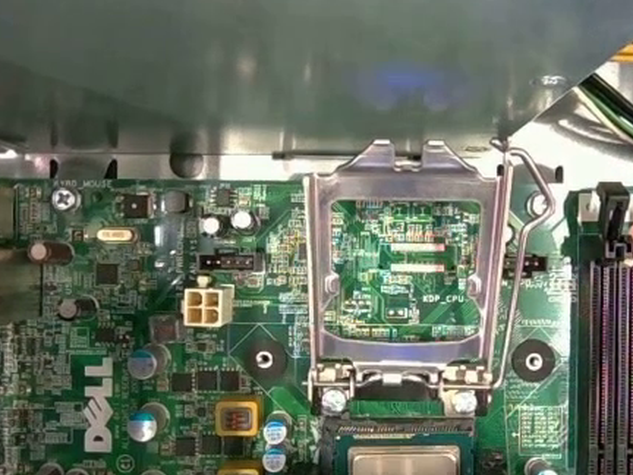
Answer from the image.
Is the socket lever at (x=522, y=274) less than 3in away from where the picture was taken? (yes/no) No
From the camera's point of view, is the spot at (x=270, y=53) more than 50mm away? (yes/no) Yes
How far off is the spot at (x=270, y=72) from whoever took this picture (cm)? I'd say 9.5cm.
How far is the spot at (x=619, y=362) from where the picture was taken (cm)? 15.2cm from the camera.
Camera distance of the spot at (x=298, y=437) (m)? I'd say 0.159m.
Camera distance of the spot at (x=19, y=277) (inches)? That's 6.2in.
